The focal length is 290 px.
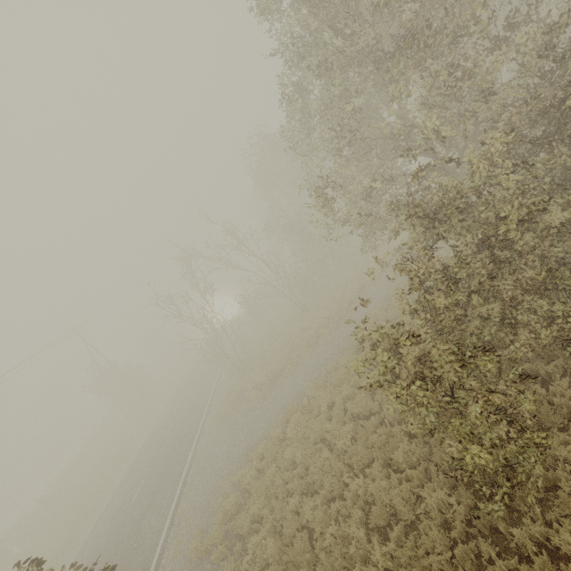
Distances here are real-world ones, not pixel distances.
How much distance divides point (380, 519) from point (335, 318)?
41.0ft

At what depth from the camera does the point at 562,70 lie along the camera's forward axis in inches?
287

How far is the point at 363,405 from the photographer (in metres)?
9.73

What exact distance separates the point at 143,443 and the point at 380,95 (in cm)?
2708

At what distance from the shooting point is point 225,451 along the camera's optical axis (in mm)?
13734

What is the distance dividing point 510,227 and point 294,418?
969 cm

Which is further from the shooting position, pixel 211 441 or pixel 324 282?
pixel 324 282

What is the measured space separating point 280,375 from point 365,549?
1098cm

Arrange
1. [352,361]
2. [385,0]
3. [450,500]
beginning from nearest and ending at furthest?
1. [352,361]
2. [450,500]
3. [385,0]

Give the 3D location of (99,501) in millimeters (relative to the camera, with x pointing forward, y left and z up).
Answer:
(18906, 12319, -14327)

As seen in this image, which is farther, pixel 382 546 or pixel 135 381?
pixel 135 381

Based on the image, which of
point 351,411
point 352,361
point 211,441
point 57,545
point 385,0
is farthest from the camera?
point 57,545

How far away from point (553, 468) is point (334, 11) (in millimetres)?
11209

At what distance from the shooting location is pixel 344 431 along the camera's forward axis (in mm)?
9516

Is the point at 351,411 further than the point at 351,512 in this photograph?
Yes

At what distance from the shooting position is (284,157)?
25156mm

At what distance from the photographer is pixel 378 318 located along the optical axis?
1442 cm

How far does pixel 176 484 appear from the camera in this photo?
13750mm

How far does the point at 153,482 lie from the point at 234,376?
23.6ft

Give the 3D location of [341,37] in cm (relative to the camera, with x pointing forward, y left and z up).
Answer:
(780, -152, 679)

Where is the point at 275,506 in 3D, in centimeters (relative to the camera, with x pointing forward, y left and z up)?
(850, 31, -657)
